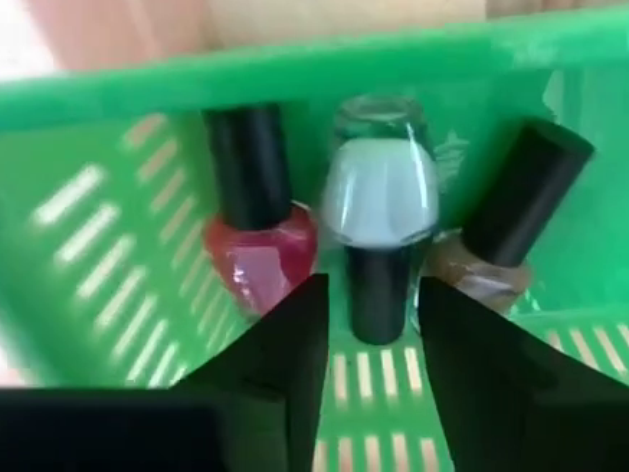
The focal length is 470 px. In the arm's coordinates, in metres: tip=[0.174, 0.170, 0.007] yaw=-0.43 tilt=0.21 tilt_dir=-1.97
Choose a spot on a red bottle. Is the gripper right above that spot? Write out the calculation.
Red bottle: pixel (258, 248)
Going straight down, the gripper lands at: (375, 283)
Gap right in the image ≈ -0.027 m
Gap up in the image ≈ 0.012 m
Image right, in the arm's axes = (cos(yaw), sin(yaw)) = (cos(-0.43), sin(-0.43)) = (0.909, -0.417)
Image up, in the arm's axes = (-sin(yaw), cos(yaw)) = (0.417, 0.909)
Move = gap right × image right + gap up × image up = -0.027 × (0.909, -0.417) + 0.012 × (0.417, 0.909) = (-0.020, 0.022) m
New position = tip + move = (0.174, 0.170) + (-0.020, 0.022) = (0.154, 0.192) m
Distance to move = √((-0.020)² + 0.022²) = 0.030 m
Lined up (within 0.02 m)? 0.030 ≥ 0.02, so no
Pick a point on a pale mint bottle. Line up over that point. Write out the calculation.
Pale mint bottle: pixel (379, 194)
Going straight down, the gripper lands at: (375, 283)
Gap right in the image ≈ -0.001 m
Gap up in the image ≈ 0.027 m
Image right, in the arm's axes = (cos(yaw), sin(yaw)) = (cos(-0.43), sin(-0.43)) = (0.909, -0.417)
Image up, in the arm's axes = (-sin(yaw), cos(yaw)) = (0.417, 0.909)
Move = gap right × image right + gap up × image up = -0.001 × (0.909, -0.417) + 0.027 × (0.417, 0.909) = (0.010, 0.025) m
New position = tip + move = (0.174, 0.170) + (0.010, 0.025) = (0.184, 0.195) m
Distance to move = √(0.010² + 0.025²) = 0.027 m
Already lined up (within 0.02 m)? 0.027 ≥ 0.02, so no
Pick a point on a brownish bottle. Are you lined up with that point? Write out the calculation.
Brownish bottle: pixel (488, 265)
Going straight down, the gripper lands at: (375, 283)
Gap right in the image ≈ 0.027 m
Gap up in the image ≈ 0.004 m
Image right, in the arm's axes = (cos(yaw), sin(yaw)) = (cos(-0.43), sin(-0.43)) = (0.909, -0.417)
Image up, in the arm's axes = (-sin(yaw), cos(yaw)) = (0.417, 0.909)
Move = gap right × image right + gap up × image up = 0.027 × (0.909, -0.417) + 0.004 × (0.417, 0.909) = (0.026, -0.008) m
New position = tip + move = (0.174, 0.170) + (0.026, -0.008) = (0.200, 0.162) m
Distance to move = √(0.026² + (-0.008)²) = 0.027 m
Lined up (within 0.02 m)? 0.027 ≥ 0.02, so no
